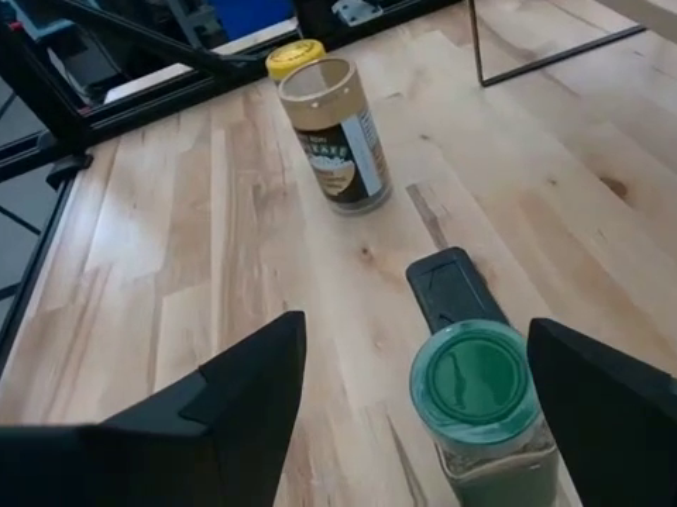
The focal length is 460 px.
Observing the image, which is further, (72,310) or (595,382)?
(72,310)

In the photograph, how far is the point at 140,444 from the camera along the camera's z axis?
0.148 ft

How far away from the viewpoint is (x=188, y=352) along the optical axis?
13.50 inches

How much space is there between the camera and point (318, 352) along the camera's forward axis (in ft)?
0.998

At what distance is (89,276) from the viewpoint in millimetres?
448

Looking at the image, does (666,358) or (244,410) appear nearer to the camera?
(244,410)

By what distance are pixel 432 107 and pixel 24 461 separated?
1.528ft

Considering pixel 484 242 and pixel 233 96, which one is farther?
pixel 233 96

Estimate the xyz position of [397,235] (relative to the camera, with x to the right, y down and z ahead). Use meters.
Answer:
(0.046, -0.014, 0.353)

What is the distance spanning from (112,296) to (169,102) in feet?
1.083

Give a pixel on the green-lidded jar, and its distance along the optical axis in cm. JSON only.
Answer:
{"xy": [477, 399], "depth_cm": 14.2}

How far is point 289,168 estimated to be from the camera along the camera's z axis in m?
0.464

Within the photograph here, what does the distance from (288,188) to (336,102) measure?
0.143 meters

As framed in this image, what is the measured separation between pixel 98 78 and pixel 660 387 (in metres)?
2.979

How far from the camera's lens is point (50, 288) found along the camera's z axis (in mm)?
457

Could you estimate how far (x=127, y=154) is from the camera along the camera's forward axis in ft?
1.979

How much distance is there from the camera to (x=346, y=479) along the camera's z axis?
0.798 ft

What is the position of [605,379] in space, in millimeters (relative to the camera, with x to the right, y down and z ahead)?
(45, 21, 73)
